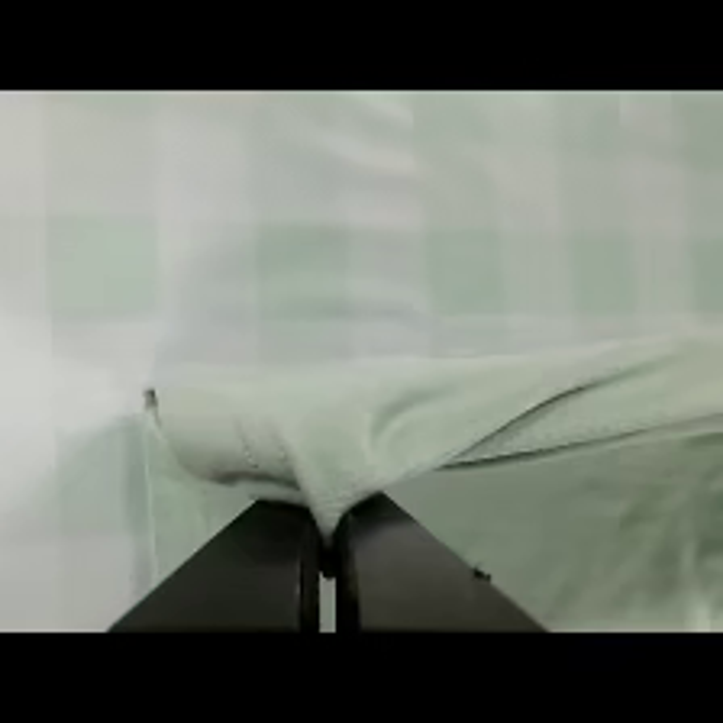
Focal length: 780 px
Input: Camera-to-pixel (x=82, y=137) range?
Output: about 290 millimetres
Input: Tell me the distance from the viewpoint to pixel (x=201, y=324).
Output: about 301 millimetres
Input: hey which is further back, pixel (x=453, y=162) or pixel (x=79, y=292)
Output: pixel (x=453, y=162)
Input: What's the distance to pixel (x=340, y=140) from the camera position?
Output: about 334 millimetres
Input: How far off is pixel (x=424, y=166) from whoever took this picture?
Output: about 347 millimetres
Input: Range to pixel (x=440, y=317)?
Output: about 342 millimetres
Input: Let me check the distance from pixel (x=440, y=317) to pixel (x=82, y=137).
Output: about 163 millimetres
